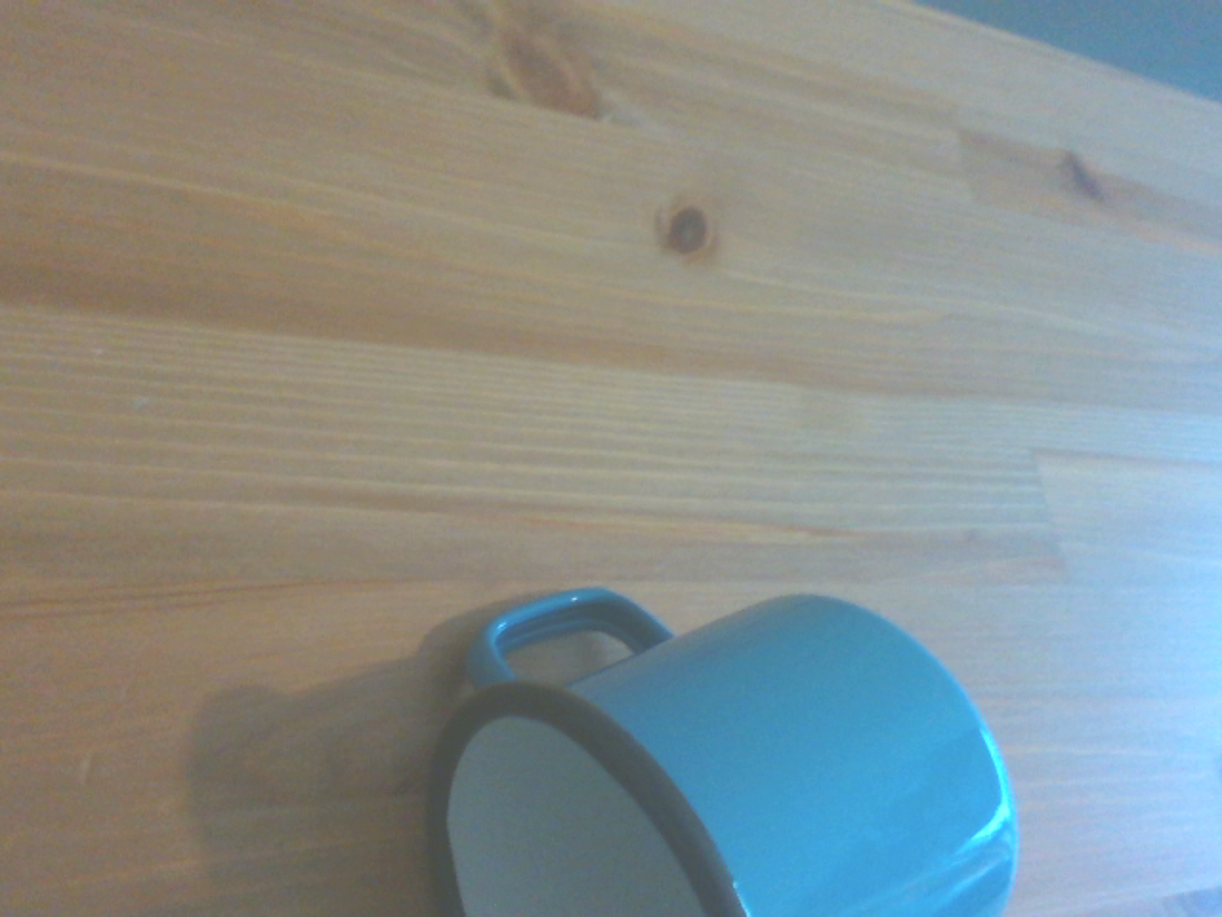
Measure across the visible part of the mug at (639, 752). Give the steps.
True span ≈ 10.7 cm
Edge pixels: (436, 752), (999, 752)
Apparent span = 999 - 436 = 563 px
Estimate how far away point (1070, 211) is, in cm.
43.8
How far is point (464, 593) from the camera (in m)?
0.265
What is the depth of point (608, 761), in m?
0.184
